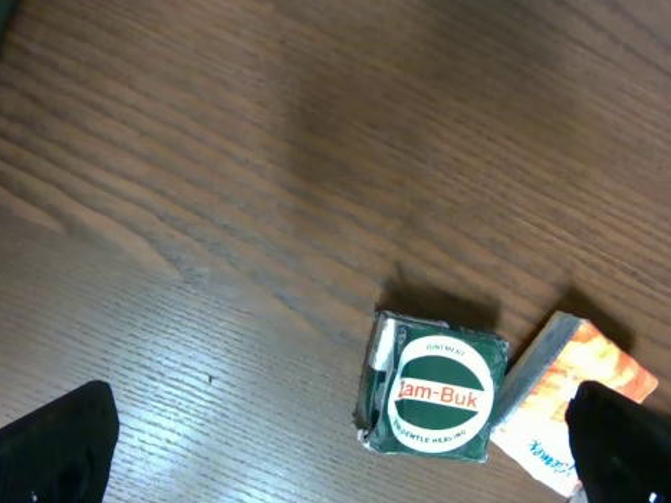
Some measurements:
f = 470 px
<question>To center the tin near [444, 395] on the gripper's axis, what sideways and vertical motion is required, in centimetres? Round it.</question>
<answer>5 to the right, then 8 down</answer>
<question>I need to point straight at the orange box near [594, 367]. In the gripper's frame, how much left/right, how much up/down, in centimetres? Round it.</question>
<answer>12 to the right, then 8 down</answer>
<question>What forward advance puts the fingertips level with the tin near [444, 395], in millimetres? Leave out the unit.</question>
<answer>92</answer>
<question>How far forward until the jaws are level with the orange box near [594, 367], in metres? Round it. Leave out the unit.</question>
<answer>0.10</answer>
